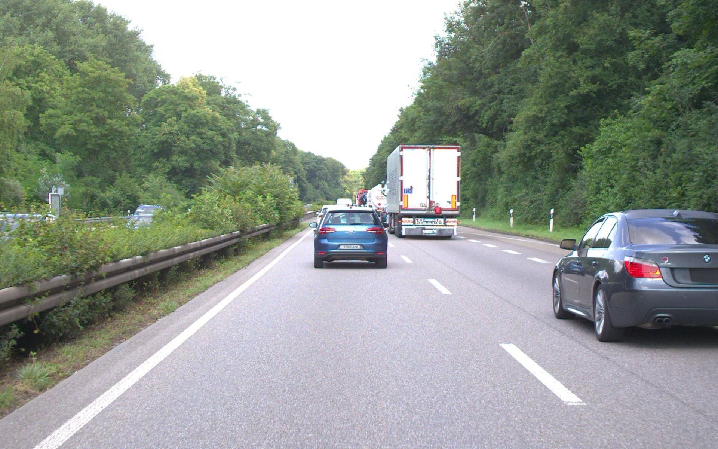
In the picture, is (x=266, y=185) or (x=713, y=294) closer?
(x=713, y=294)

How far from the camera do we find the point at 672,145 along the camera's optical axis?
45885 mm

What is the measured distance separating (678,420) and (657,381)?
6.75 feet

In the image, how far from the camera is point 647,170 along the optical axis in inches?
1833

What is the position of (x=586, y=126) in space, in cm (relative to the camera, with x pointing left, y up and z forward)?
(-1115, 449, 6203)

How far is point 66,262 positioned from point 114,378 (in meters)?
2.15

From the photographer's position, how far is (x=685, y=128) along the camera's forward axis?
153 ft

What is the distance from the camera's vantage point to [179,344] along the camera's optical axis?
13.6m

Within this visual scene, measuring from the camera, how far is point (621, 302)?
44.1ft

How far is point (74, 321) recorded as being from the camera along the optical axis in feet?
43.1

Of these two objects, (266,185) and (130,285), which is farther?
(266,185)

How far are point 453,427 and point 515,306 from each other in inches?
408

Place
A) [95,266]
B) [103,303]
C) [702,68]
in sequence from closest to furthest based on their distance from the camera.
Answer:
[95,266] < [103,303] < [702,68]

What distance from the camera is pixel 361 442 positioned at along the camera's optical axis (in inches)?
324

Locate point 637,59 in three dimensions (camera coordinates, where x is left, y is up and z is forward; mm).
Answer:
(-13497, 7650, 61521)

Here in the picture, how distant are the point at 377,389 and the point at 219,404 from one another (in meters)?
1.49

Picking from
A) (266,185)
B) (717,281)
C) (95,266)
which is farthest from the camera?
(266,185)

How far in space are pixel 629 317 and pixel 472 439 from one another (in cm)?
556

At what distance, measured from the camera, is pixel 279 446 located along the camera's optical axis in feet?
26.1

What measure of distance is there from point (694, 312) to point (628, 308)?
1.19 meters

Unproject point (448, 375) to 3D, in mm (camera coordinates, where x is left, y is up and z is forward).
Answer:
(-815, -1371, 11384)

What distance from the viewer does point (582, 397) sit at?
10013mm

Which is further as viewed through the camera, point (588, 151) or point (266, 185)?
point (588, 151)
